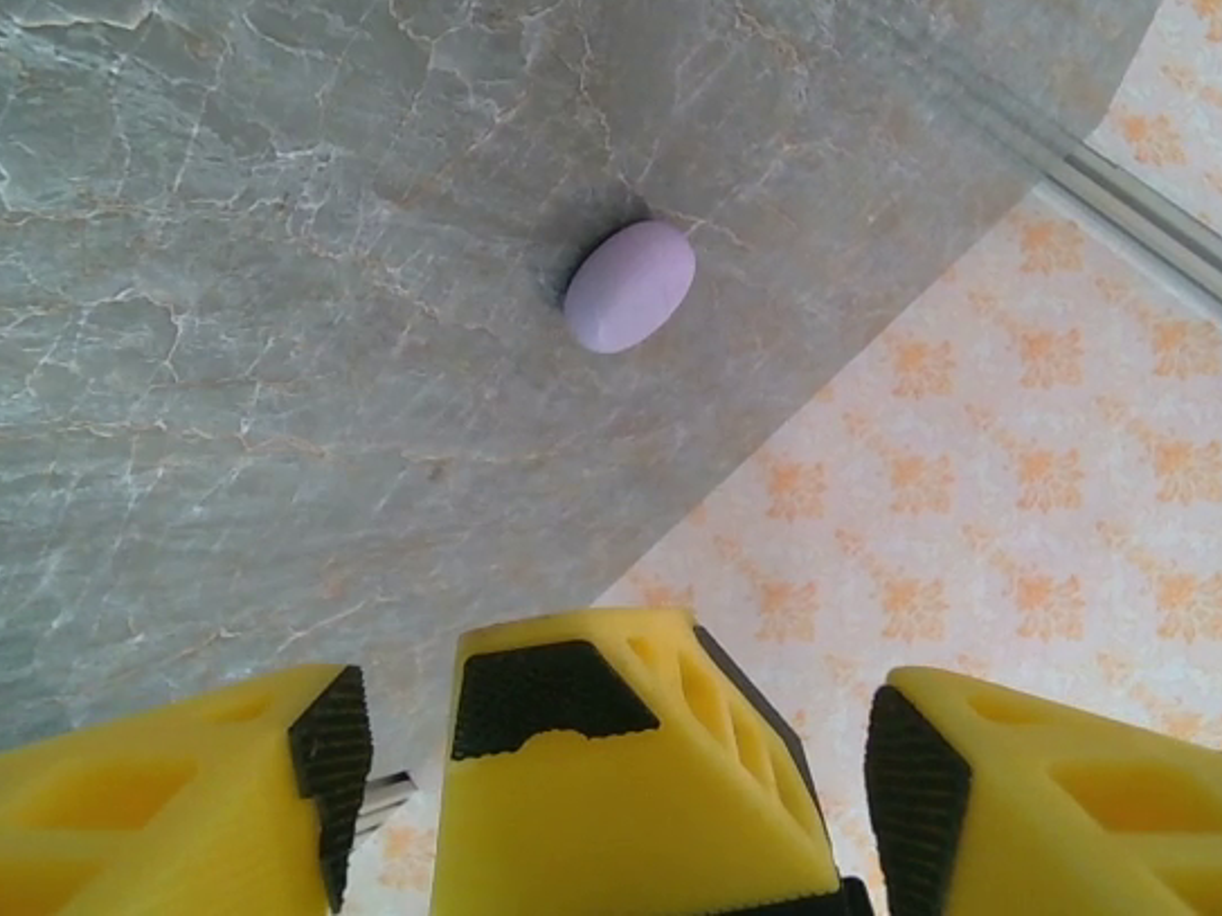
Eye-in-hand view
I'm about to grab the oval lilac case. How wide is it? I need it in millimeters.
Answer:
Somewhere near 49 mm.
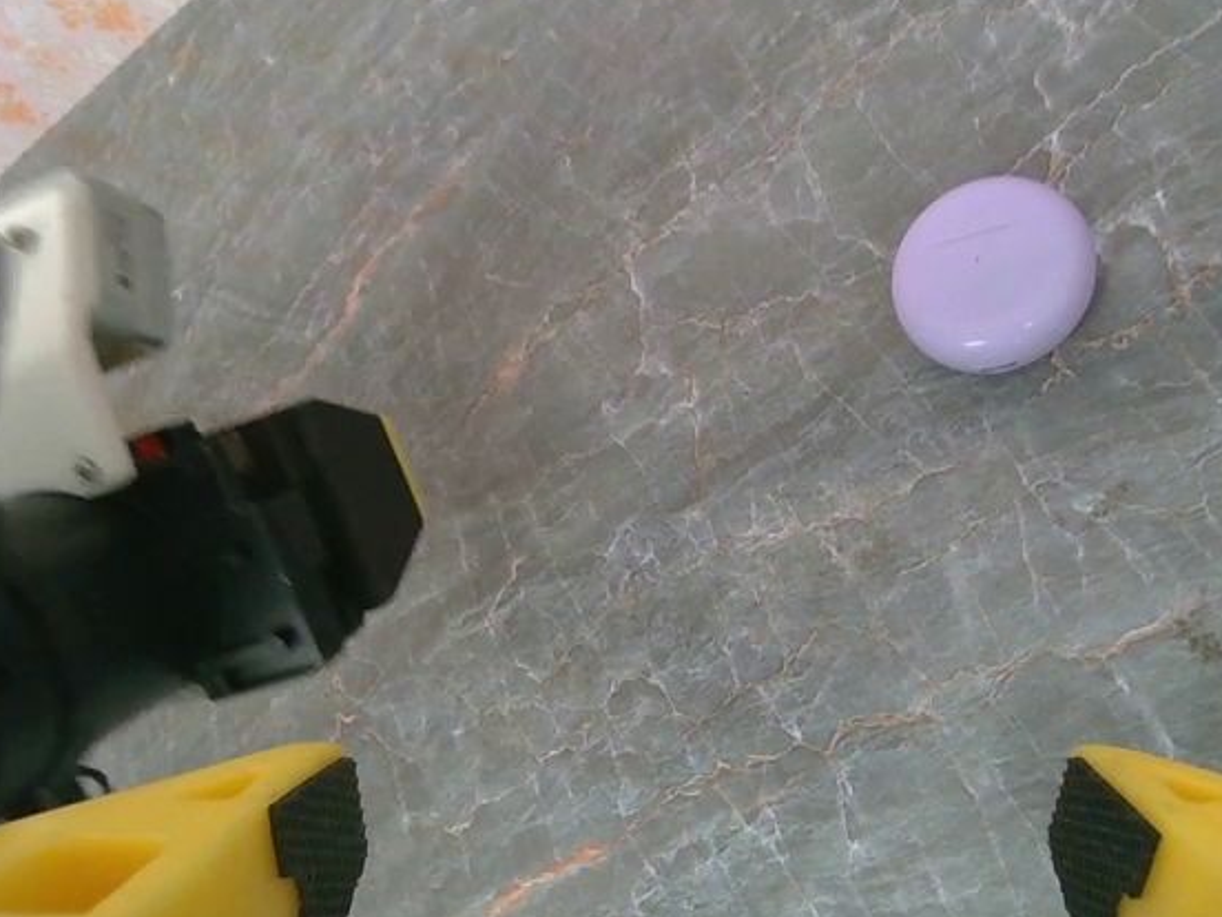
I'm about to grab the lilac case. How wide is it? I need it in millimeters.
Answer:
Somewhere near 48 mm.
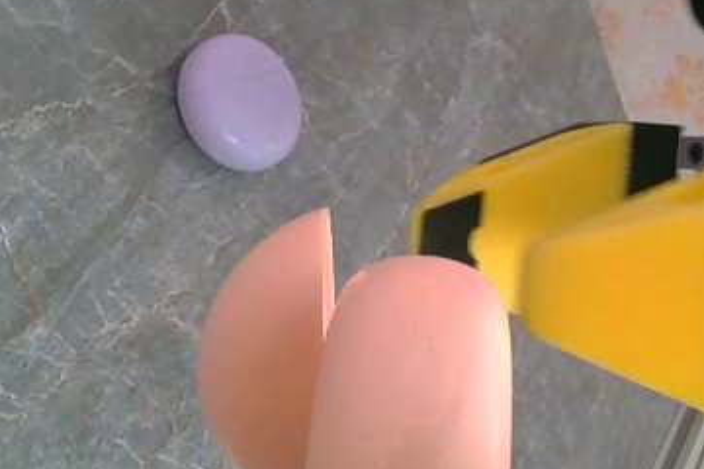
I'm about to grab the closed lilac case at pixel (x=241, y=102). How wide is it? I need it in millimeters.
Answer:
Somewhere near 47 mm.
